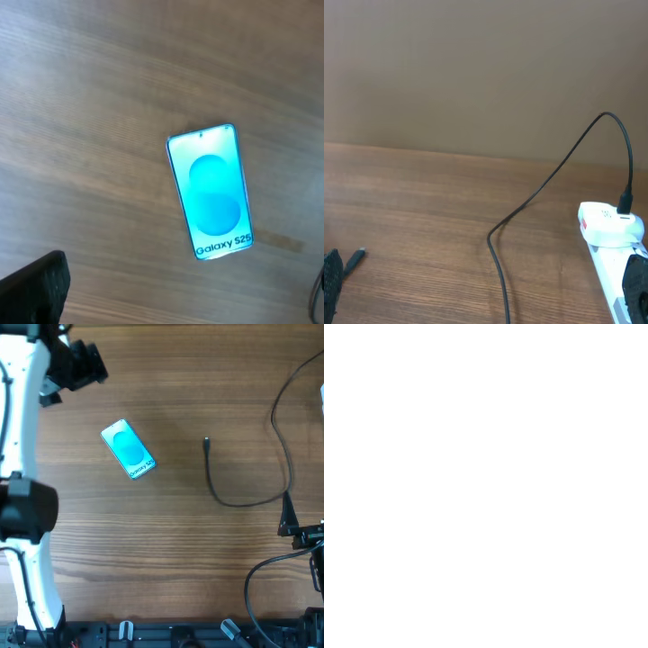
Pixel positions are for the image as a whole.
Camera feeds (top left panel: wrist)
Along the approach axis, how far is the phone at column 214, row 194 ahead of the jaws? 18.9 centimetres
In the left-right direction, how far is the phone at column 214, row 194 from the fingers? right by 1.7 centimetres
